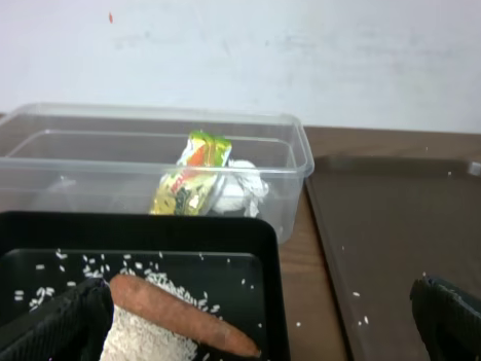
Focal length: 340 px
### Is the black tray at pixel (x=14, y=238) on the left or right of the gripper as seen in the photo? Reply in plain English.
I'd say left.

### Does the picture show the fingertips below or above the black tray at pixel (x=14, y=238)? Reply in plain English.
In the picture, the fingertips are below the black tray at pixel (x=14, y=238).

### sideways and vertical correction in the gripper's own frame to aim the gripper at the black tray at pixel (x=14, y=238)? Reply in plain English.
It's 23.5 cm to the left and 12.0 cm down in the gripper's frame.

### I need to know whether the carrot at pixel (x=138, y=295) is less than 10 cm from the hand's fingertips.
no

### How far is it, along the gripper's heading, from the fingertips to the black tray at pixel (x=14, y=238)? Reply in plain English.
About 18.6 cm along the axis.

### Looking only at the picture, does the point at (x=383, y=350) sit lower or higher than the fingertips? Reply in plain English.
In the picture, the point at (x=383, y=350) appears lower than the fingertips.

